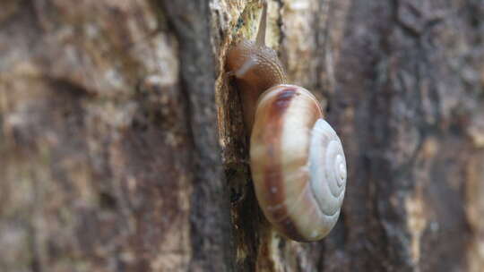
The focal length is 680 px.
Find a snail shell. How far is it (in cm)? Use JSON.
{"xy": [297, 163], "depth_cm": 7.9}
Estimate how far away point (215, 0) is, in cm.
8.5
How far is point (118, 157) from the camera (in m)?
0.07
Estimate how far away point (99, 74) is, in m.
0.07
